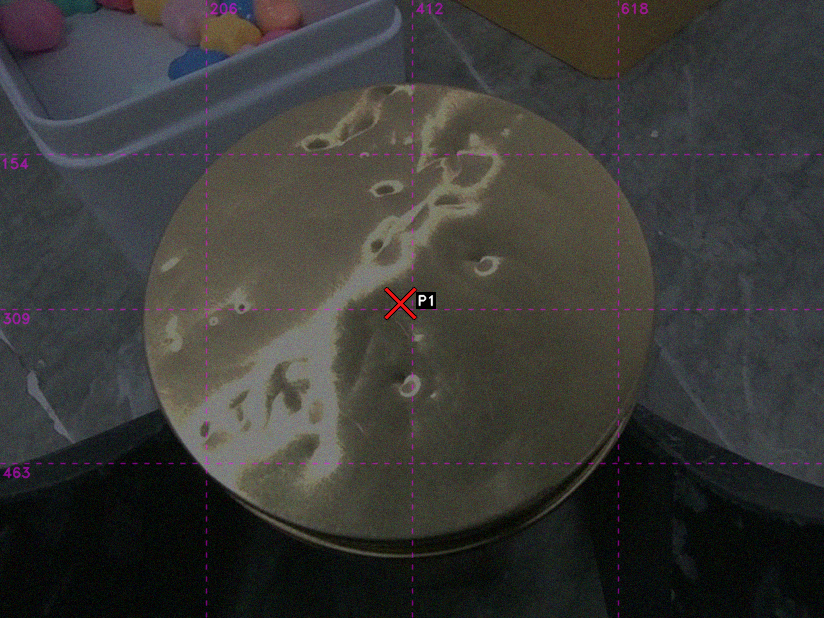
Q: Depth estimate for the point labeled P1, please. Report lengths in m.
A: 0.087
